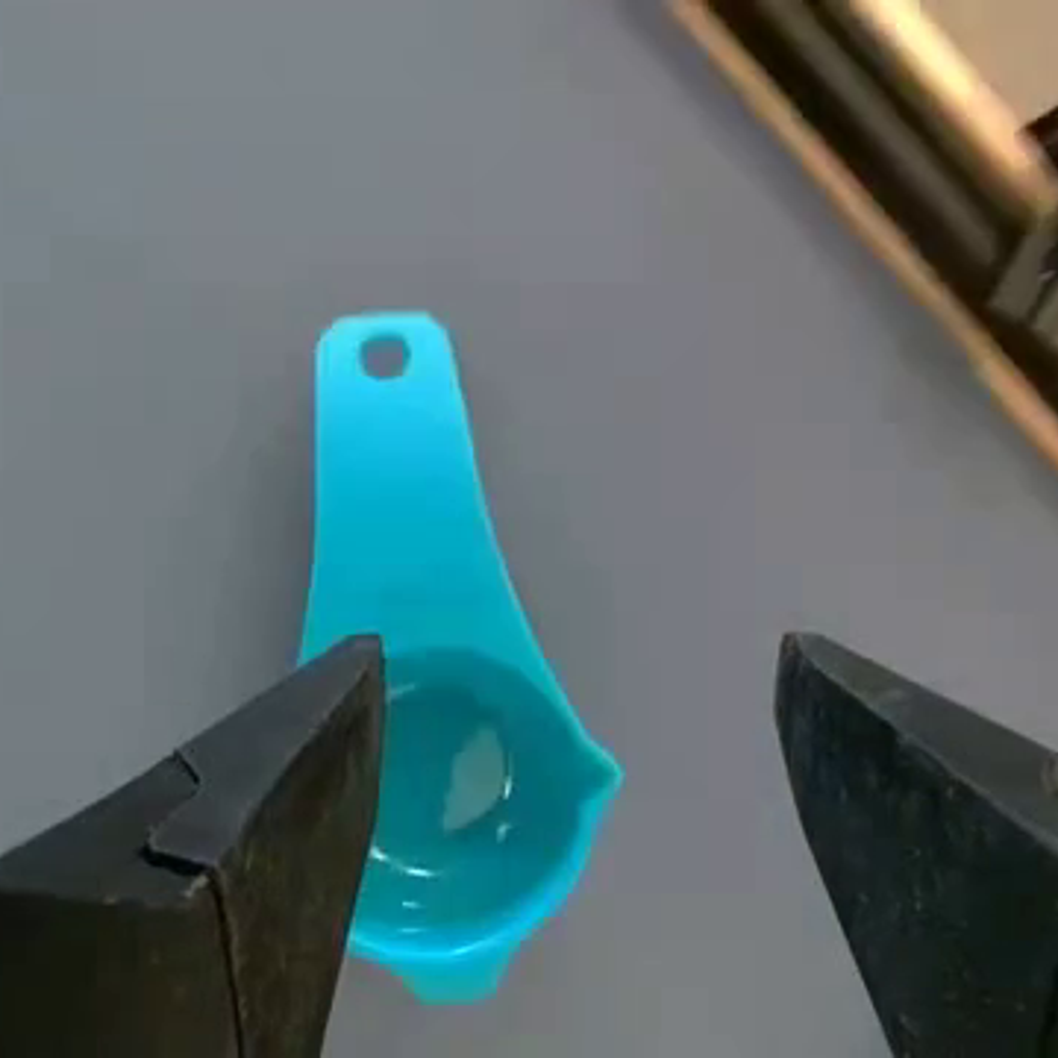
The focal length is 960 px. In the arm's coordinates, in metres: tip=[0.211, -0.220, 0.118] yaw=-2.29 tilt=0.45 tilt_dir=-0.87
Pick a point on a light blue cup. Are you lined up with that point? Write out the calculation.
Light blue cup: at (433, 733)
Going straight down, the gripper lands at: (534, 660)
Error right in the picture ≈ -0.020 m
Error up in the picture ≈ -0.015 m
Picture right, in the arm's axes = (cos(yaw), sin(yaw)) = (cos(-2.29), sin(-2.29)) = (-0.659, -0.752)
Picture up, in the arm's axes = (-sin(yaw), cos(yaw)) = (0.752, -0.659)
Move = error right * picture right + error up * picture up = -0.020 * (-0.659, -0.752) + (-0.015) * (0.752, -0.659) = (0.002, 0.025) m
Goal = tip + move = (0.211, -0.220) + (0.002, 0.025) = (0.213, -0.195) m
Length of the move = sqrt(0.002^2 + 0.025^2) = 0.025 m
Lined up (within 0.02 m)? 0.025 >= 0.02, so no
